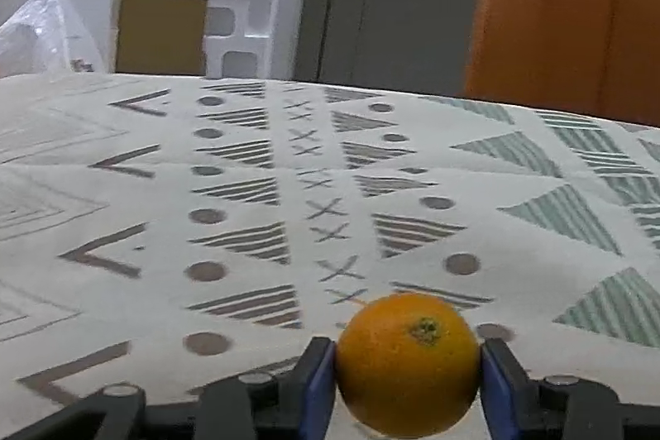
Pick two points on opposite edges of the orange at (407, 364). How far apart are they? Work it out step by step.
Actual size ≈ 3.5 cm
Endpoints: (407, 294), (407, 437)
Size in pixels = 437 − 294 = 143 px
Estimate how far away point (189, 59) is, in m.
1.564
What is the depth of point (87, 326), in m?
0.226
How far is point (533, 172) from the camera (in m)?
0.419
